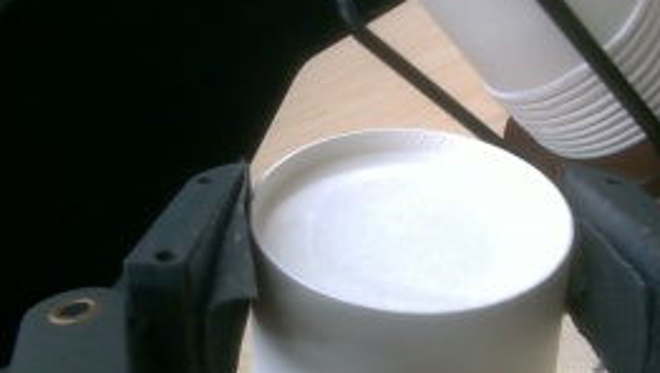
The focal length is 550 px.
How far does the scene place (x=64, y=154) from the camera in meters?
1.180

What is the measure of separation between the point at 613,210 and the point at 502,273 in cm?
2.0

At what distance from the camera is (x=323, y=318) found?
2.97 inches

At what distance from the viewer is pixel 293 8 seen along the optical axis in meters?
1.476

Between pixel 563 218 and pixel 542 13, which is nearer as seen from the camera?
pixel 563 218

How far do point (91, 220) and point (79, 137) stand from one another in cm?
18.3

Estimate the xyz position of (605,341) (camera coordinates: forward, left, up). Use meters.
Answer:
(0.081, -0.041, -0.023)

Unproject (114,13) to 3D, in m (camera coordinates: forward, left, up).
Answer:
(1.280, 0.502, 0.404)

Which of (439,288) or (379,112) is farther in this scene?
(379,112)

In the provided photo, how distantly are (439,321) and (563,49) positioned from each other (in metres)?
0.142

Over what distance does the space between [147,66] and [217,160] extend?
277 mm

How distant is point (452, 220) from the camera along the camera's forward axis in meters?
0.090

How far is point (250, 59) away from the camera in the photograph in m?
1.441

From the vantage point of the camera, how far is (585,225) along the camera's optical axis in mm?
86

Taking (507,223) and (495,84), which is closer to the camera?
(507,223)

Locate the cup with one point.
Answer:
[411,364]

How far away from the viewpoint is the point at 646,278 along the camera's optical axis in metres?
0.073

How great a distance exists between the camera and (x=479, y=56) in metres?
0.201
